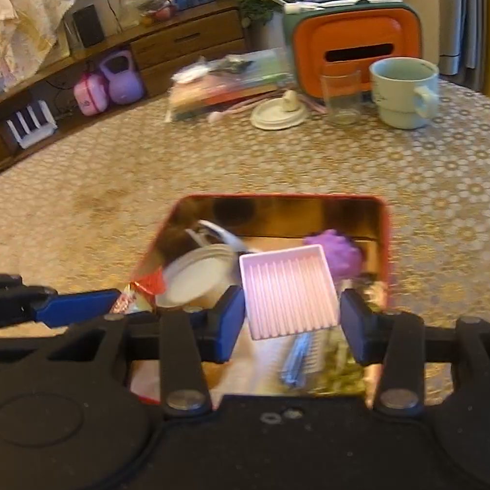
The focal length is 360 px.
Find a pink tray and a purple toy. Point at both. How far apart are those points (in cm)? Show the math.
Pink tray: at (287, 285), depth: about 15.4 cm
Purple toy: at (344, 257), depth: about 25.2 cm
Offset in the image plane: about 3.8 cm
Depth offset = 25.2 - 15.4 = 9.8 cm
Total distance = sqrt(offset in the image plane^2 + depth offset^2) = sqrt(3.8^2 + 9.8^2) = 10.5 cm
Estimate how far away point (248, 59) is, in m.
0.561
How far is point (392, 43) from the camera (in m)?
0.459
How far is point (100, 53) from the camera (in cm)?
138.6
